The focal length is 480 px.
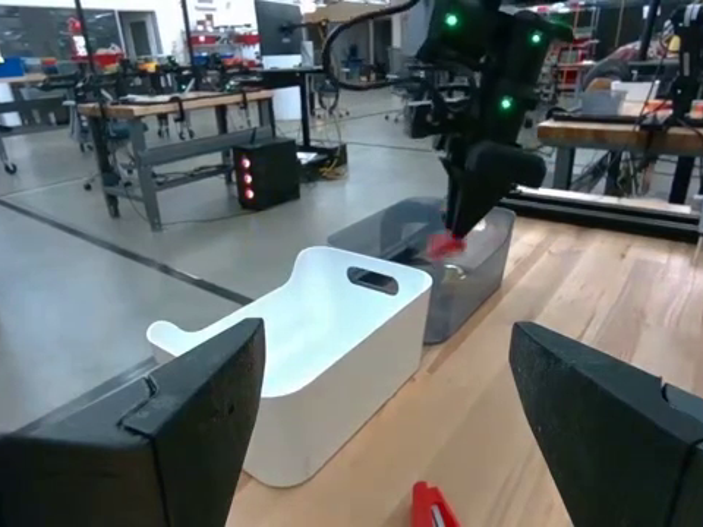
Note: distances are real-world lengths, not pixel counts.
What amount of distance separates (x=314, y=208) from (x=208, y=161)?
127.0cm

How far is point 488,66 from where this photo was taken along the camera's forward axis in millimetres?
413

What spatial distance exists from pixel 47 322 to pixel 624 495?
266.4 cm

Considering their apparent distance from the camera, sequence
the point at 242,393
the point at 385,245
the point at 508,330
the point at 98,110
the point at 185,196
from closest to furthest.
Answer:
1. the point at 242,393
2. the point at 508,330
3. the point at 385,245
4. the point at 98,110
5. the point at 185,196

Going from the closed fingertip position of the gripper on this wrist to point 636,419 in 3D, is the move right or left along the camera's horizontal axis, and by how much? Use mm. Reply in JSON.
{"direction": "right", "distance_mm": 31}

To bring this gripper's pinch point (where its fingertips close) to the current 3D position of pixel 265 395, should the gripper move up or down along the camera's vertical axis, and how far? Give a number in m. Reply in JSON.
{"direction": "down", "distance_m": 0.052}

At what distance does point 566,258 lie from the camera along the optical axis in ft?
1.991

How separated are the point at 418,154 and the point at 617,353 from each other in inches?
199.24

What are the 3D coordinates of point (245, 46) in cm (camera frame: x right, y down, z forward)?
(-101.5, -208.1, 453.6)

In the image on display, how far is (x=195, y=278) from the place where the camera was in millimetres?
2641

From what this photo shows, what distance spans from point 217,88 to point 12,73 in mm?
2895

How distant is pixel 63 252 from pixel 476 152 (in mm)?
3331

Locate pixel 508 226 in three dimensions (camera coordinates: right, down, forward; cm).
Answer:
(17.4, -4.1, 52.2)

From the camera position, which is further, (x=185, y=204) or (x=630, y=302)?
(x=185, y=204)

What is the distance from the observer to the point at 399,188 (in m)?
4.156

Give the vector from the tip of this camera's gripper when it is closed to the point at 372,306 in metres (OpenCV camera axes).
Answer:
(0.009, 0.019, 0.324)

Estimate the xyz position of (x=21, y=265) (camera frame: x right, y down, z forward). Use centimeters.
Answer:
(-204.1, 1.3, 291.3)

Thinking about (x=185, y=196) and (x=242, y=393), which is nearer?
(x=242, y=393)

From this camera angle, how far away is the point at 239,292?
2475 millimetres

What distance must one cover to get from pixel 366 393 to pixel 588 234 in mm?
496

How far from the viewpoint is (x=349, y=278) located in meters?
0.444

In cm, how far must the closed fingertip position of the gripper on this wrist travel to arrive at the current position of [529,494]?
23.7

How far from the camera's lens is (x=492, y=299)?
51.7 cm

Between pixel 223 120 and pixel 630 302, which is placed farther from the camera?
pixel 223 120

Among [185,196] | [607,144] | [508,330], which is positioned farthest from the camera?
[185,196]

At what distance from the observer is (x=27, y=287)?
8.616ft

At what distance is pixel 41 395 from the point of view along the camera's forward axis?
174.7 centimetres
